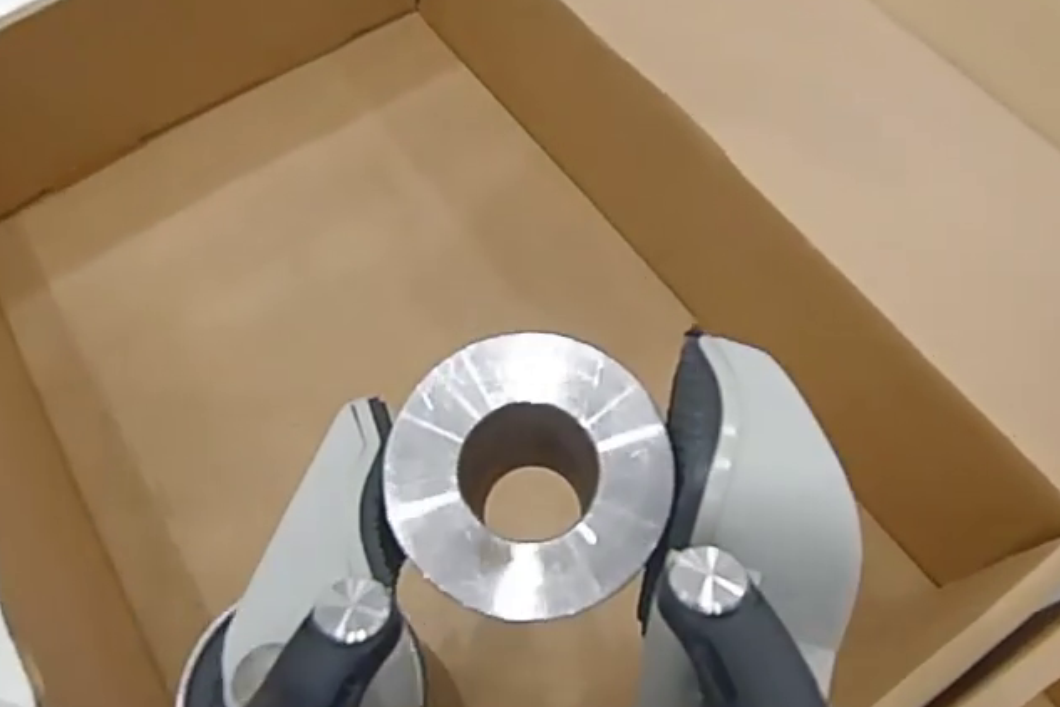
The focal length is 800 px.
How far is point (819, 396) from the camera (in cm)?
23.5
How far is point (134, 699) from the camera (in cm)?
21.2
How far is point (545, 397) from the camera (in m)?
0.110
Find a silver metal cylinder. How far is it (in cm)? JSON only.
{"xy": [506, 402], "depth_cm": 11.0}
